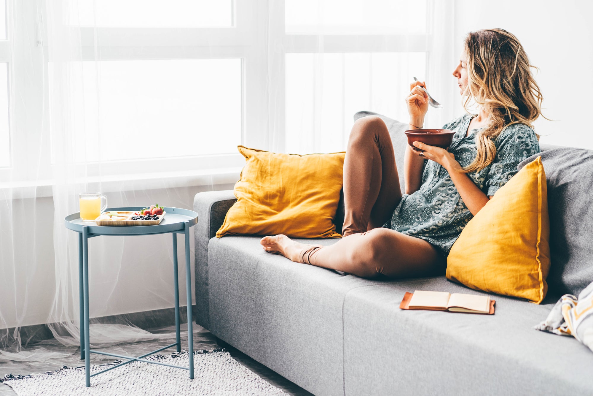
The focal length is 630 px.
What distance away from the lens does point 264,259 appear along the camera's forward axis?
212 centimetres

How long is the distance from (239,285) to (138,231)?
420 mm

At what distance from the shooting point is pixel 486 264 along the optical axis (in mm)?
1699

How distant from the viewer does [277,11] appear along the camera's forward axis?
2.89 meters

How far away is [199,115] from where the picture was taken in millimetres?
2848

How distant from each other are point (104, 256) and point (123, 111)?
2.03 ft

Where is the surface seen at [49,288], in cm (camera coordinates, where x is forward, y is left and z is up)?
(261, 102, -38)

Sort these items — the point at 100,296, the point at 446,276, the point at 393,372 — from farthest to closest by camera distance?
the point at 100,296, the point at 446,276, the point at 393,372

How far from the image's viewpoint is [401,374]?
5.07 feet

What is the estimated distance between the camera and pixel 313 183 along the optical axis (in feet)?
8.11

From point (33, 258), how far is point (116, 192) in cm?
42

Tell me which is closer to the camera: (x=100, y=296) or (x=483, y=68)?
(x=483, y=68)

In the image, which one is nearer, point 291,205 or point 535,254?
point 535,254

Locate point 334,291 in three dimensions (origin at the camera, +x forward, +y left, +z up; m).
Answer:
(1.78, -0.11, -0.26)

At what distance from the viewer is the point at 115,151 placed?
2.68 m

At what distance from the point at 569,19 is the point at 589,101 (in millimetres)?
369

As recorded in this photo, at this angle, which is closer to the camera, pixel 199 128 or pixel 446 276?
pixel 446 276

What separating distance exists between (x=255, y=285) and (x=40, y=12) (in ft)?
4.55

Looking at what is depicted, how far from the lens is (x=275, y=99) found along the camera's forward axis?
9.55ft

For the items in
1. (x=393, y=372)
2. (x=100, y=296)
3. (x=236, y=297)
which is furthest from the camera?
(x=100, y=296)

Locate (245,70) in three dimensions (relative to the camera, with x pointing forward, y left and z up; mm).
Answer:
(2943, 240, 597)

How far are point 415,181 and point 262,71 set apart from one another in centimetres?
104

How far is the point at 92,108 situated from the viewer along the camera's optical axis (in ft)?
8.48
